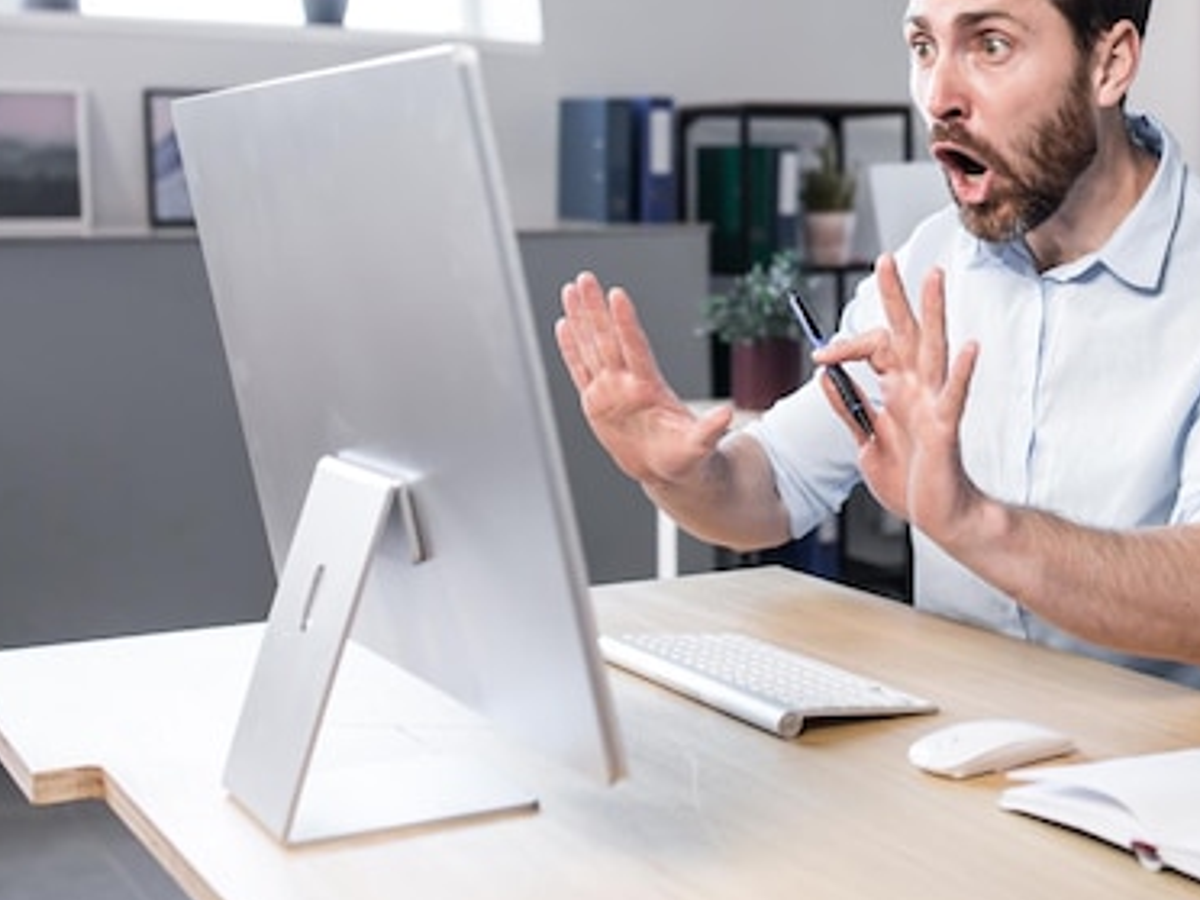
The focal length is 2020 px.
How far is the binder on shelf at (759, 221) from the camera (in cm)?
480.9
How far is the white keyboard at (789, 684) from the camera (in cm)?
157.4
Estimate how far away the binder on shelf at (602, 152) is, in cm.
465.6
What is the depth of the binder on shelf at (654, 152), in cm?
467.6
